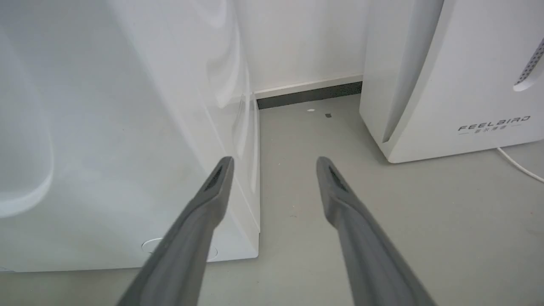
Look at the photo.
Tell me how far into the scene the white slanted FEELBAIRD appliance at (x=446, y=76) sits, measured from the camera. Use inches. 12.3
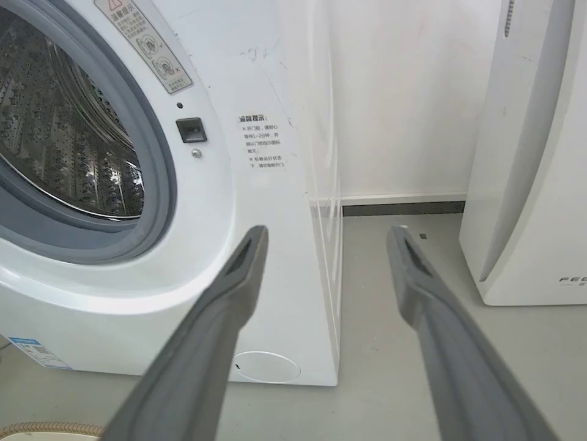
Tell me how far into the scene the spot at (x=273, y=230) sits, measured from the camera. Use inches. 12.2
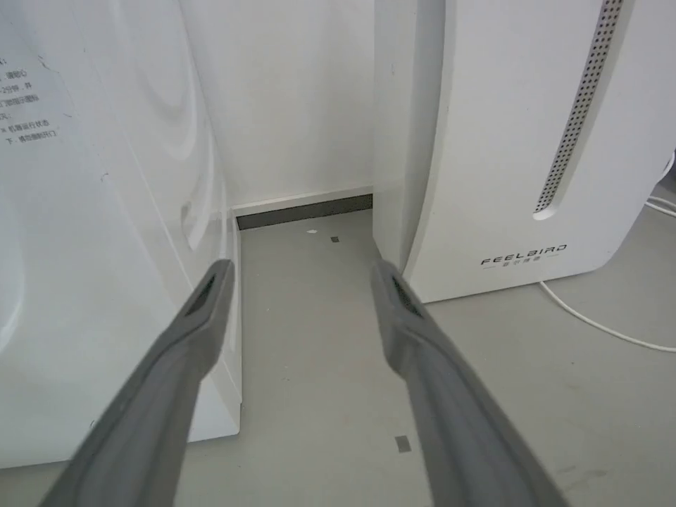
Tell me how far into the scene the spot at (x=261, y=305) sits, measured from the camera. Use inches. 26.3
